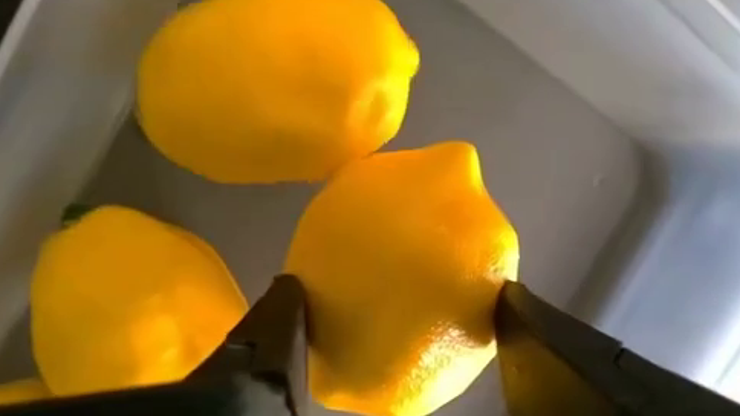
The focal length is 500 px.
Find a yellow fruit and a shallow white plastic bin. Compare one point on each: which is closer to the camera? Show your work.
Yellow fruit: pixel (279, 63), depth ≈ 10.2 cm
Shallow white plastic bin: pixel (670, 167), depth ≈ 17.3 cm
Compare the depths: 10.2 < 17.3
Answer: yellow fruit
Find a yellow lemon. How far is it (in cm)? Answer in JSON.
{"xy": [136, 299], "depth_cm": 10.7}
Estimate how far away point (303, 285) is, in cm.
9.9
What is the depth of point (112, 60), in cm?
13.2
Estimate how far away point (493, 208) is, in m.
0.104
